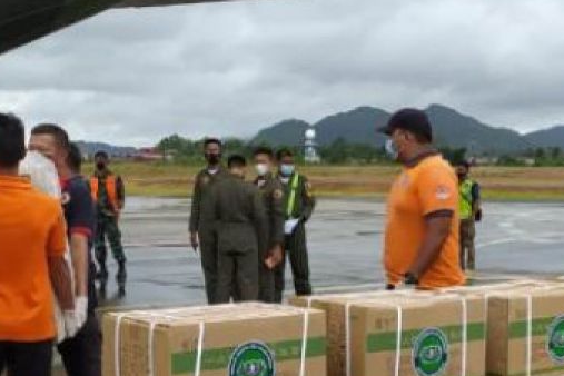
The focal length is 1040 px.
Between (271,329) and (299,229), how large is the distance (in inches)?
335

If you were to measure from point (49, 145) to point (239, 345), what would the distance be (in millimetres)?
2501

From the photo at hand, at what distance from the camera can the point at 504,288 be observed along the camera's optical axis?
416cm

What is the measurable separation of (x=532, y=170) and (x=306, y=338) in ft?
232

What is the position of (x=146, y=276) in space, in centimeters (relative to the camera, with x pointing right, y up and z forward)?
(-198, -129, 1511)

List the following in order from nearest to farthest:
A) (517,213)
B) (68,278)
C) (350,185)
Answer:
(68,278) → (517,213) → (350,185)

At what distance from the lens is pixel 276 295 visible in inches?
423

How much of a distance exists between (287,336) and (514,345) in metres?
1.03

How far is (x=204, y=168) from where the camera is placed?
10.4m

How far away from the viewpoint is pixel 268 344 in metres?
3.30

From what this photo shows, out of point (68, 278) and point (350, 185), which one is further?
point (350, 185)

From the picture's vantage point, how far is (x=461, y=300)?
376 centimetres

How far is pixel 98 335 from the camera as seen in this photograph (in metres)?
5.64

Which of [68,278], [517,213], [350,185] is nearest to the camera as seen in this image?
[68,278]

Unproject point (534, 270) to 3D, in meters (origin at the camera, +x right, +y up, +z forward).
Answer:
(3.73, -1.23, 15.32)

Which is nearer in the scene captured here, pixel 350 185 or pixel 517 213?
pixel 517 213

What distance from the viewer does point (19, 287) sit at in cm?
407

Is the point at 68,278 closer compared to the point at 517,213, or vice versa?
the point at 68,278

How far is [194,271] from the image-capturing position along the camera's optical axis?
51.5 feet

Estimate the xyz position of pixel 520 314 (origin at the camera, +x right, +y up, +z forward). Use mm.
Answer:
(899, -477, 3902)

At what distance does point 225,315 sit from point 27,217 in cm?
103

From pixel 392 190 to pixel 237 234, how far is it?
4.51 m

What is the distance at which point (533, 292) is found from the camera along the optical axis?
4059mm
